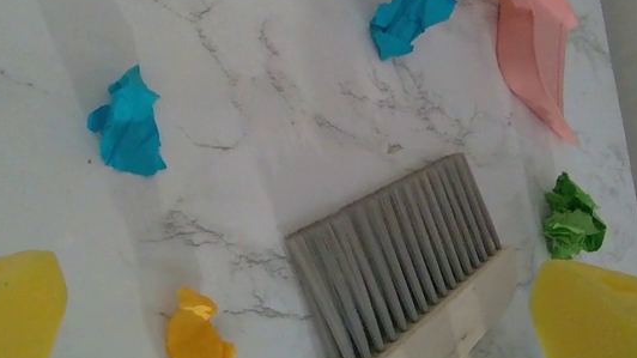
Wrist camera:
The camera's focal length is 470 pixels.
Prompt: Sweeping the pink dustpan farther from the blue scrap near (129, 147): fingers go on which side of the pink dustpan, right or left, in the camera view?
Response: left

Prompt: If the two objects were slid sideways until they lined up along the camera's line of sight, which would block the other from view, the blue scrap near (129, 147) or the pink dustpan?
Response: the blue scrap

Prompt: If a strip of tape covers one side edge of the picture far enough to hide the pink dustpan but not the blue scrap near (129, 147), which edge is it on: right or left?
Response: right

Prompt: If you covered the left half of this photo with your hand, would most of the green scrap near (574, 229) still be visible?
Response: yes

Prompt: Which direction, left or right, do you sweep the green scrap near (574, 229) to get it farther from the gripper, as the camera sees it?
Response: right

